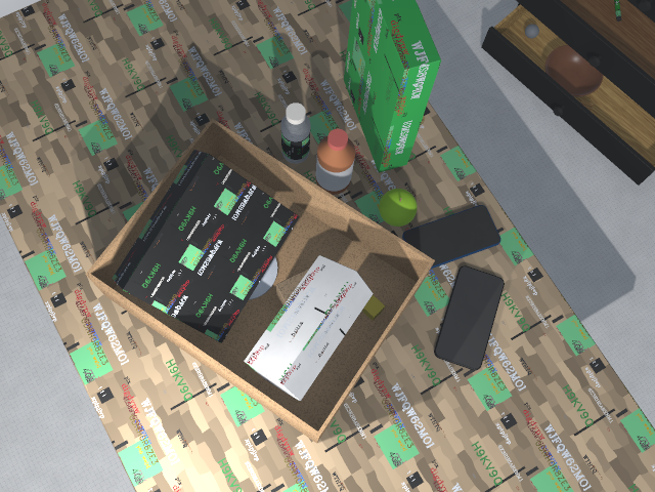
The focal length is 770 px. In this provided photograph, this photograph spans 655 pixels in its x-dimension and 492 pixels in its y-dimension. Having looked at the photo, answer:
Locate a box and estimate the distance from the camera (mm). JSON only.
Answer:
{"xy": [309, 327], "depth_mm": 1047}

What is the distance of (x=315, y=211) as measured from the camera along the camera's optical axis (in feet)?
4.045

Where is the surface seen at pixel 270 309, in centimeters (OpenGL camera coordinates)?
(-8.9, -9.8, -120.4)

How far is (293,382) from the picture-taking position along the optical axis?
1.040 m

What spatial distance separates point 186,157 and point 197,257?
168 millimetres

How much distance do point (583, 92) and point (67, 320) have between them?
155.4 centimetres

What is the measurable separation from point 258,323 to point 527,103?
1.275 meters

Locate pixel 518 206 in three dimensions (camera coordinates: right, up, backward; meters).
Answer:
(0.509, 0.105, -2.052)

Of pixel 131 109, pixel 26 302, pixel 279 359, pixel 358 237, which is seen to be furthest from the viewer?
pixel 26 302

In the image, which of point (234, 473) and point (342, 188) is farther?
point (342, 188)

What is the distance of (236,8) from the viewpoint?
54.21 inches

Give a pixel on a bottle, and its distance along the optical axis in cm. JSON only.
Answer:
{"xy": [295, 133], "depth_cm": 118.9}

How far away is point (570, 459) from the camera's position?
3.781ft

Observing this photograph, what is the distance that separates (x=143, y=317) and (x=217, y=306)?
106 mm

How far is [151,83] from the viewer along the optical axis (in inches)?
52.10

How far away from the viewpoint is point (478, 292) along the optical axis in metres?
1.220

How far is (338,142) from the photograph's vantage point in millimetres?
1136

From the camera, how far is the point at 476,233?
1252mm

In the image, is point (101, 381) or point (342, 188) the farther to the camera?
point (342, 188)
